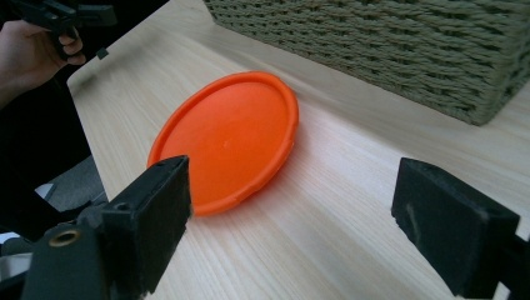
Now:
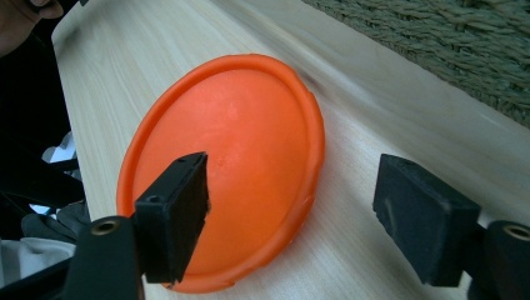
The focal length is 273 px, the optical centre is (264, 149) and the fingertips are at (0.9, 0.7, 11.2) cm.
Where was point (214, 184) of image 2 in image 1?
[220, 157]
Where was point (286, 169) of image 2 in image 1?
[275, 137]
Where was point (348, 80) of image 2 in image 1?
[314, 89]
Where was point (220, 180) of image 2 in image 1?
[224, 155]
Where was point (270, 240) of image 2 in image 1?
[261, 172]
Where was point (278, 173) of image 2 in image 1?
[269, 141]
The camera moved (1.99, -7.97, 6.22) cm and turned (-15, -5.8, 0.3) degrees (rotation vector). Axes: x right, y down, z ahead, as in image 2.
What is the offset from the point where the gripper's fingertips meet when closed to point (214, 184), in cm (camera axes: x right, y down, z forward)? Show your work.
Match in image 1: (220, 157)
Lens distortion: small
Corrected for the turn = (220, 157) rotated by (15, 5.8, -0.3) degrees = (247, 85)
Shift in y = 85 − 184 = -99 px
Pixels from centre = 85 − 149 = -64 px
Depth = (focal length × move down − pixels from centre × move ahead) ÷ shift = (273 × (-7.97) − (-64) × 6.22) ÷ (-99) = (-2175.81 − (-398.08)) ÷ (-99) = -1777.73 ÷ (-99) = 18.0 cm
Right of the camera = (x − centre x) × depth ÷ focal length = (214 − 264) × 18.0 ÷ 273 = -3.3 cm
Down from the camera = (y − centre y) × depth ÷ focal length = (184 − 149) × 18.0 ÷ 273 = 2.3 cm
Offset = (right, down, depth) − fingertips = (-3.3, 2.3, 18.0) − (0.9, 0.7, 11.2) = (-4.2, 1.6, 6.8) cm
Between the fingers? no
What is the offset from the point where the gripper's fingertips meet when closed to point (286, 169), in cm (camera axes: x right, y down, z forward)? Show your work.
Match in image 1: (275, 137)
Lens distortion: small
Corrected for the turn = (275, 137) rotated by (15, 5.8, -0.3) degrees = (304, 62)
Shift in y = 62 − 169 = -107 px
Pixels from centre = 62 − 149 = -87 px
Depth = (focal length × move down − pixels from centre × move ahead) ÷ shift = (273 × (-7.97) − (-87) × 6.22) ÷ (-107) = (-2175.81 − (-541.14)) ÷ (-107) = -1634.67 ÷ (-107) = 15.3 cm
Right of the camera = (x − centre x) × depth ÷ focal length = (286 − 264) × 15.3 ÷ 273 = 1.2 cm
Down from the camera = (y − centre y) × depth ÷ focal length = (169 − 149) × 15.3 ÷ 273 = 1.1 cm
Offset = (right, down, depth) − fingertips = (1.2, 1.1, 15.3) − (0.9, 0.7, 11.2) = (0.3, 0.4, 4.1) cm
Between the fingers? no
